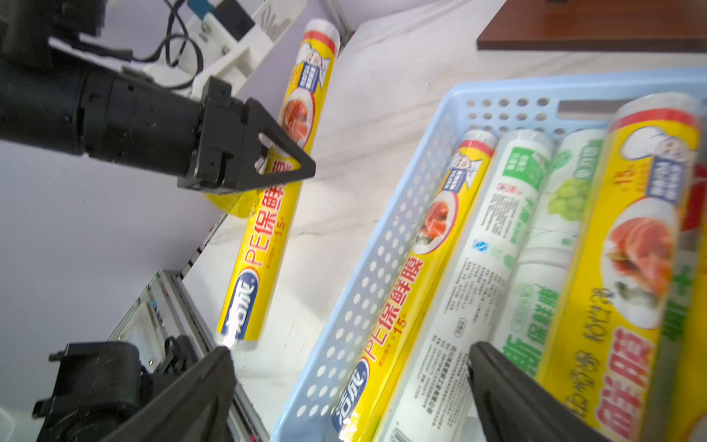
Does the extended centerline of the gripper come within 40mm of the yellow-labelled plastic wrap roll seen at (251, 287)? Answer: no
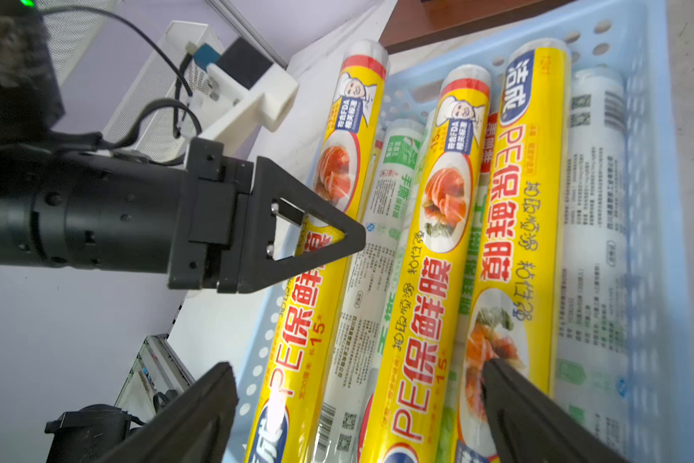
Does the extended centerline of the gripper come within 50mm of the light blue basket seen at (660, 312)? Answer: no
